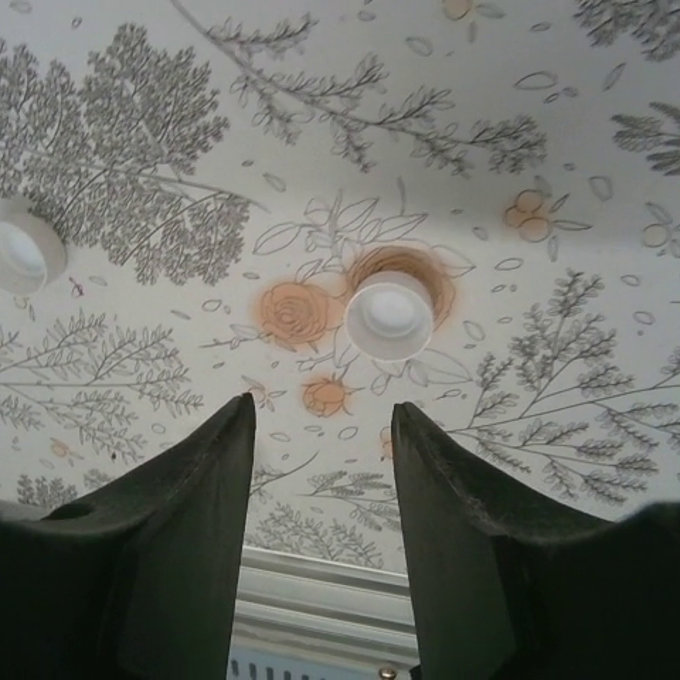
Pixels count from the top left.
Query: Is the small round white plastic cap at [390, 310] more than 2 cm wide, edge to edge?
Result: yes
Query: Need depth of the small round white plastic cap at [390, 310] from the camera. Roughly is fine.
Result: 8 in
